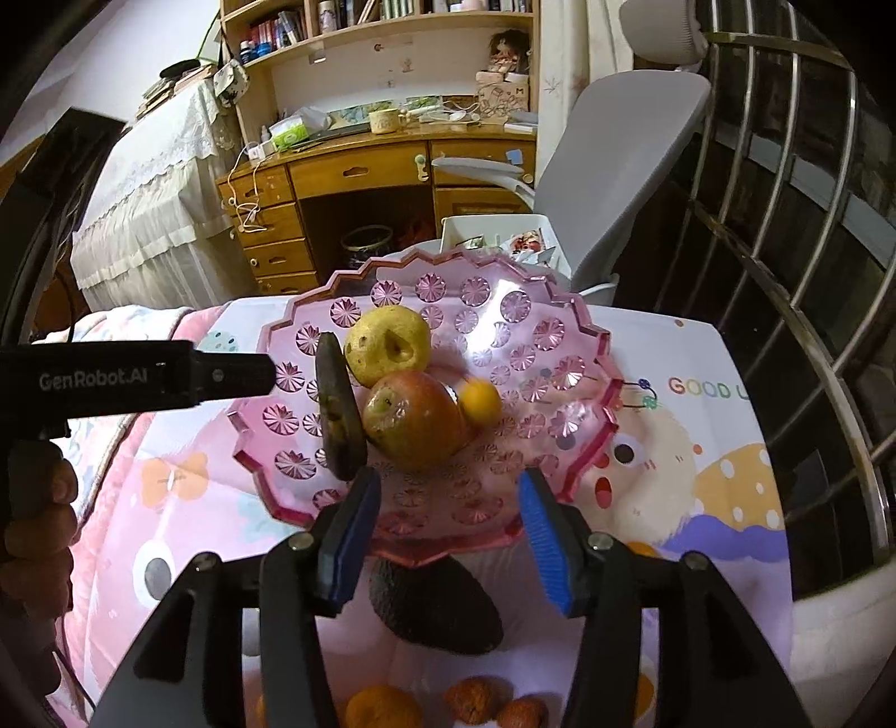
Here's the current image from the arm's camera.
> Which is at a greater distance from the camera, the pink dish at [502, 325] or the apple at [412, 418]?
The pink dish
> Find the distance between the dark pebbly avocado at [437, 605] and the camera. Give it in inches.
5.7 in
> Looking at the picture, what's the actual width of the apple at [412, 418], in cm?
7.0 cm
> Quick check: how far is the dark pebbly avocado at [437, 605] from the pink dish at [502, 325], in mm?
231 mm
